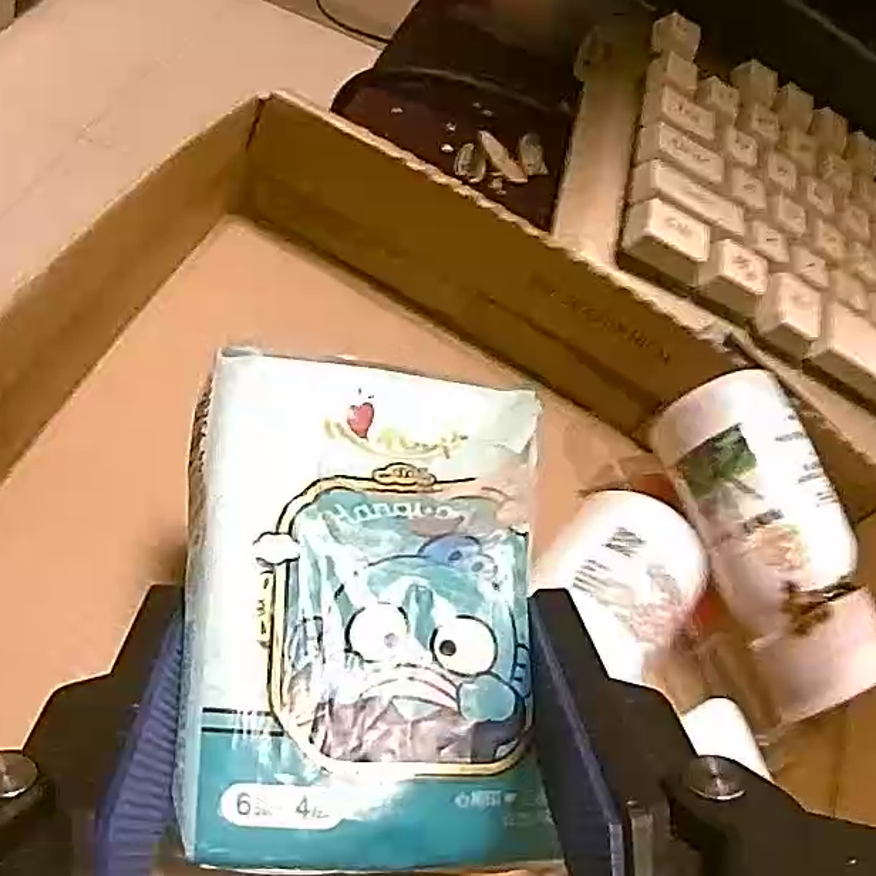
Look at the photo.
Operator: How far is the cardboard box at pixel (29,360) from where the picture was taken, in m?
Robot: Somewhere near 0.155 metres.
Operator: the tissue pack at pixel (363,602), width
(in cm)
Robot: Close to 4.5 centimetres.
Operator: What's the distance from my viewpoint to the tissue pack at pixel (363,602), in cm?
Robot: Its depth is about 11.1 centimetres.
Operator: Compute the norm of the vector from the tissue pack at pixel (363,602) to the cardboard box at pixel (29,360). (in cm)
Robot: Close to 8.4 centimetres.
